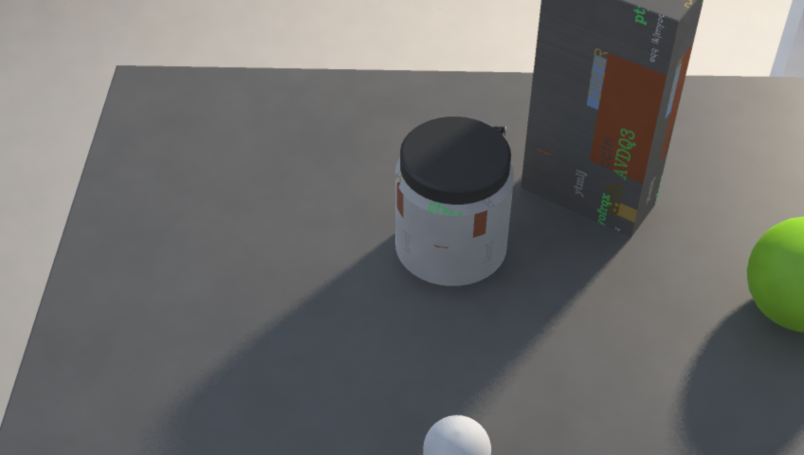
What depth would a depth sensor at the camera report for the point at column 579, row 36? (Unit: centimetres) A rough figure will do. 71
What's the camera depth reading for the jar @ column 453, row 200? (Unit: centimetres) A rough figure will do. 71
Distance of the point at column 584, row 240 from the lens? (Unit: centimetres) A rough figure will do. 80
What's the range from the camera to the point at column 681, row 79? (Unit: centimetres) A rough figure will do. 73
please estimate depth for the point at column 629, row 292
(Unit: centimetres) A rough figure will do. 77
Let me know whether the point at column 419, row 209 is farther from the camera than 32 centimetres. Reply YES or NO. YES
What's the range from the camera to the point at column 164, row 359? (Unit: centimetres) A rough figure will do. 73
